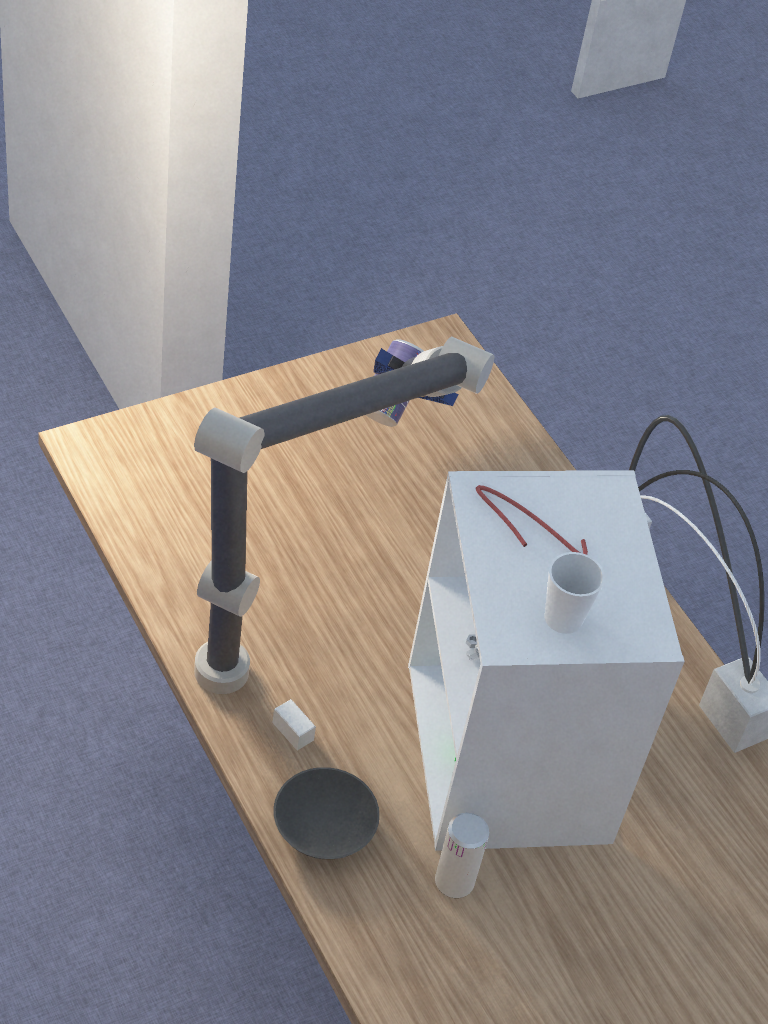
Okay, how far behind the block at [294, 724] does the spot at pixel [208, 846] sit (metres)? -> 0.82 m.
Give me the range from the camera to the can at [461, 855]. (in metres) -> 2.38 m.
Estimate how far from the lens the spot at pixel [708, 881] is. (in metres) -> 2.52 m.
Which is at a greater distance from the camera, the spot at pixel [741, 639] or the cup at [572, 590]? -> The spot at pixel [741, 639].
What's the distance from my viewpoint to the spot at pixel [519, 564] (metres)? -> 2.30 m.
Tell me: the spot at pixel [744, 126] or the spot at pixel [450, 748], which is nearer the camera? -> The spot at pixel [450, 748].
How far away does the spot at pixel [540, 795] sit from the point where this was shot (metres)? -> 2.43 m.
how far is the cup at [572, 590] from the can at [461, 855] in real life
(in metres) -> 0.39 m.
